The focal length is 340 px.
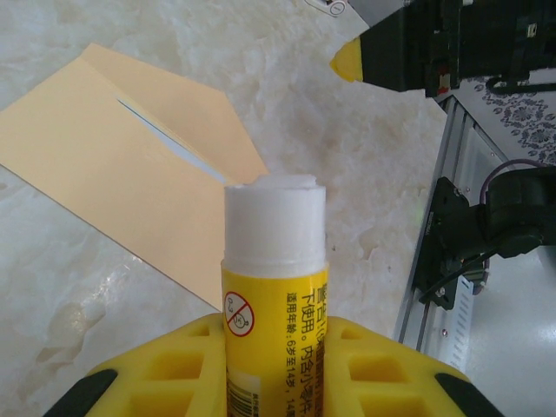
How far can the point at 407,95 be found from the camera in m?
0.55

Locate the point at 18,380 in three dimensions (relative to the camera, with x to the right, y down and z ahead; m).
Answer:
(-0.154, 0.103, 0.206)

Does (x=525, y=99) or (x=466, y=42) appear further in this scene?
(x=525, y=99)

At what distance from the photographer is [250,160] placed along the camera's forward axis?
34.7cm

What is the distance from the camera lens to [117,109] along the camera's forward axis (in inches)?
11.40

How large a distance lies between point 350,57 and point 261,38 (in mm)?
176

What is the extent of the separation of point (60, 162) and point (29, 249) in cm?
6.8

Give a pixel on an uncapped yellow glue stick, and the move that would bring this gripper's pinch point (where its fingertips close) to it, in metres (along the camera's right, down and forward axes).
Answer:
(274, 261), offset (0.000, -0.024, -0.023)

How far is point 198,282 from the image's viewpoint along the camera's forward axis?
0.28 meters

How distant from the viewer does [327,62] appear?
467 mm

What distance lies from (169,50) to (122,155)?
0.13 metres

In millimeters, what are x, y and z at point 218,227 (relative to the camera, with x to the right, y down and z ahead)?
(-48, 14, 306)

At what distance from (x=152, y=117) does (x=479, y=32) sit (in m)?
0.26

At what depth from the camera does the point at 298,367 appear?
73mm

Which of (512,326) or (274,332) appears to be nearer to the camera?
(274,332)

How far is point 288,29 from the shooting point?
446 mm

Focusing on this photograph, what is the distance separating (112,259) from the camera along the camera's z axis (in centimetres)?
25.3

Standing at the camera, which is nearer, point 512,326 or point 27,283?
point 27,283
